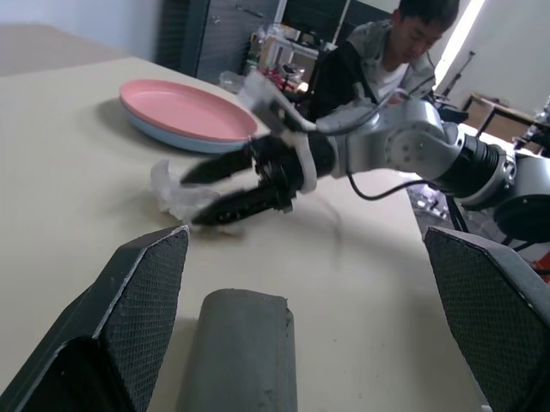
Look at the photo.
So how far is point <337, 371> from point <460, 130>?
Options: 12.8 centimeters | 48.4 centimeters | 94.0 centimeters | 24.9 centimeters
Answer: 24.9 centimeters
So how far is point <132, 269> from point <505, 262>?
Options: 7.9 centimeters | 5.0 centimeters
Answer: 7.9 centimeters
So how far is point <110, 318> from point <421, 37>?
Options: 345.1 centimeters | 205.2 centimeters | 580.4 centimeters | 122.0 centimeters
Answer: 122.0 centimeters
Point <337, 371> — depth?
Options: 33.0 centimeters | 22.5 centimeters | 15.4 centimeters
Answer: 22.5 centimeters
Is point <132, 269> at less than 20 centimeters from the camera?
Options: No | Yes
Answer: Yes
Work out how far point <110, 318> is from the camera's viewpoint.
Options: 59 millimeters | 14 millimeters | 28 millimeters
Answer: 59 millimeters
